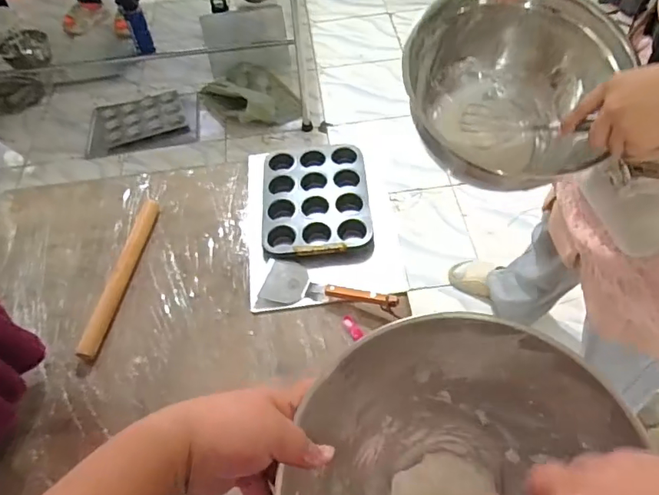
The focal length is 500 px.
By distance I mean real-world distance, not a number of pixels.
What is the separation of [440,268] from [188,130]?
1118 mm

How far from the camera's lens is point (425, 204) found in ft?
5.518

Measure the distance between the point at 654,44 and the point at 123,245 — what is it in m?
0.816

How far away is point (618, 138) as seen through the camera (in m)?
0.491

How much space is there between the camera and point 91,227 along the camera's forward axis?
89.0cm

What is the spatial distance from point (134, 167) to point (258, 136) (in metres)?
0.468

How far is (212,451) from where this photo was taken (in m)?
0.294

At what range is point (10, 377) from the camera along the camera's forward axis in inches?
23.73

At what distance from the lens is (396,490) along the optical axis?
40.0 cm

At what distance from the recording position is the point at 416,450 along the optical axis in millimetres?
418

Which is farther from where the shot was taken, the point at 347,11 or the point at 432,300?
the point at 347,11

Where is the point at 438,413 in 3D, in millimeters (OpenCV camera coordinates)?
(92, 139, 419)

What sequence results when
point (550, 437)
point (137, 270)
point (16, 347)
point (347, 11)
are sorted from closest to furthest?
point (550, 437)
point (16, 347)
point (137, 270)
point (347, 11)

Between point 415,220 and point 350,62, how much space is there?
0.879 m

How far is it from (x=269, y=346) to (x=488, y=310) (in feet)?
2.731

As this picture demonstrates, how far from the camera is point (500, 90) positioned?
716mm

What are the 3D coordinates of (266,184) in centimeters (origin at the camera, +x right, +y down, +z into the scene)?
(-11.4, -11.4, 91.0)

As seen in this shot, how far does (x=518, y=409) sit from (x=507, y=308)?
3.175 feet

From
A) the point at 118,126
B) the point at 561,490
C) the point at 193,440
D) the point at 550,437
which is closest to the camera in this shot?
the point at 561,490

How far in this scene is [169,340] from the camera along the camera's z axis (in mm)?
754

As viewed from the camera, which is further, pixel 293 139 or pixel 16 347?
pixel 293 139

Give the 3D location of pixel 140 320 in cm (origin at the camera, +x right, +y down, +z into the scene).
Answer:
(-29.3, 11.4, 77.5)

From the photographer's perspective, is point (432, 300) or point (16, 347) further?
point (432, 300)
